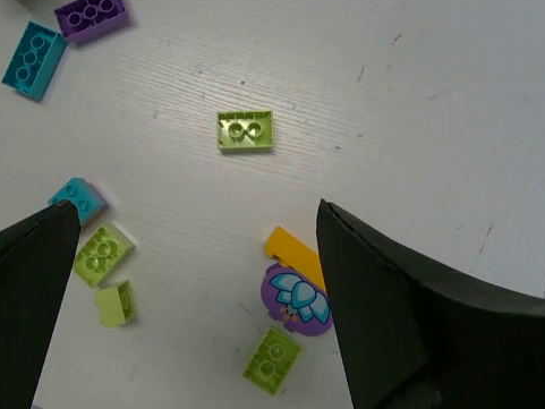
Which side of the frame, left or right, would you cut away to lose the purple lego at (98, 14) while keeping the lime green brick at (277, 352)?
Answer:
Left
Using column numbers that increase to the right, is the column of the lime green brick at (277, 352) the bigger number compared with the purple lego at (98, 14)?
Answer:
Yes
